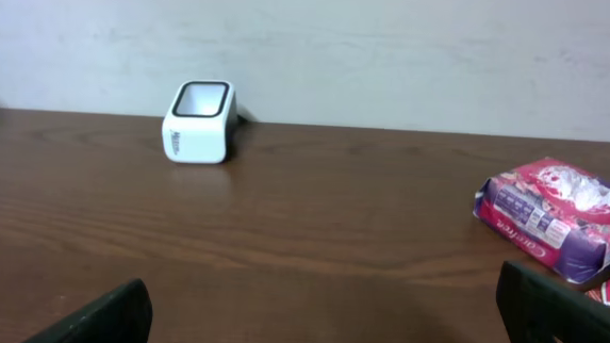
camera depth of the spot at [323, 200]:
41.6 cm
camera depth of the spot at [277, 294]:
29.8 cm
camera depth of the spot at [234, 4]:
52.7 cm
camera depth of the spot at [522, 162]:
49.6 cm
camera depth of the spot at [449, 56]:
51.9 cm
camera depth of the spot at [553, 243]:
29.9 cm
